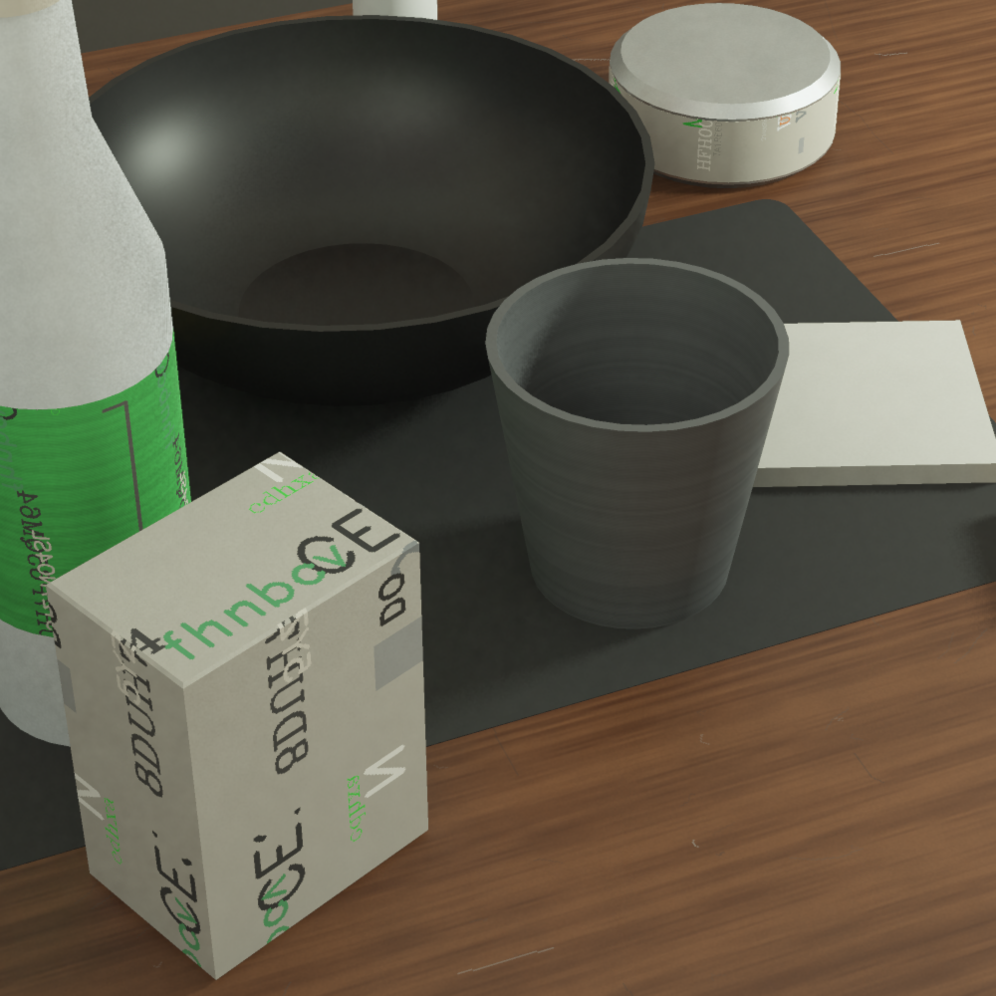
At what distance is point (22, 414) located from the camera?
621 millimetres

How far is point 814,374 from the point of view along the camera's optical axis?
81.4cm

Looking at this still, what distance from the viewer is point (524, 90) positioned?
2.894 ft

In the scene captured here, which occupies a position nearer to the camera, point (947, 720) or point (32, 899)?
point (32, 899)

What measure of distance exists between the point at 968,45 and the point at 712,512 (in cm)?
37.6

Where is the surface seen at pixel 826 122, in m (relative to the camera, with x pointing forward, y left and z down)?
(0.920, -0.120, -0.137)

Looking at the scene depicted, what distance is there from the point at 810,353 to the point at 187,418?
0.668 ft

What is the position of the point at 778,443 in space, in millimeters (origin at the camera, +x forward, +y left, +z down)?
(785, -87, -17)

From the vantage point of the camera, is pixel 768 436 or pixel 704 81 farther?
pixel 704 81

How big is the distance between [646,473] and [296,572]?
0.125 metres

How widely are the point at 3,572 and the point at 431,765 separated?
12.6 centimetres

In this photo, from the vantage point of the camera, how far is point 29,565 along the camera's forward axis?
0.652m

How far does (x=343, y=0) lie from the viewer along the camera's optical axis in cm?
130.4

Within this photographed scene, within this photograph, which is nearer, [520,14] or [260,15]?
[520,14]

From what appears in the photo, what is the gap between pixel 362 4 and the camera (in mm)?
898

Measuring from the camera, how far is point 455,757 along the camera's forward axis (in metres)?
0.688

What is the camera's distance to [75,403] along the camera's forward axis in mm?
620
